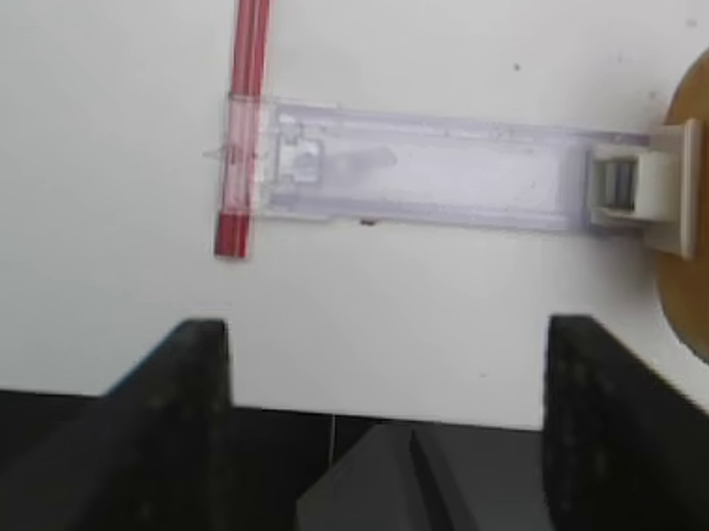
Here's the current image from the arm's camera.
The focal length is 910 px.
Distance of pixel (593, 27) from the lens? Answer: 0.298 m
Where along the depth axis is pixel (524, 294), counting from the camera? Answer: 0.306 m
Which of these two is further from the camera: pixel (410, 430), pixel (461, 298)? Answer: pixel (410, 430)
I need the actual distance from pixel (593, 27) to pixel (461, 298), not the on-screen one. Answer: 0.101 m
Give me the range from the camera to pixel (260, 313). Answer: 0.304 m
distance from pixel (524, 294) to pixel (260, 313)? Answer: 0.087 m
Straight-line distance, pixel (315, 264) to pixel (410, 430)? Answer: 0.613 m
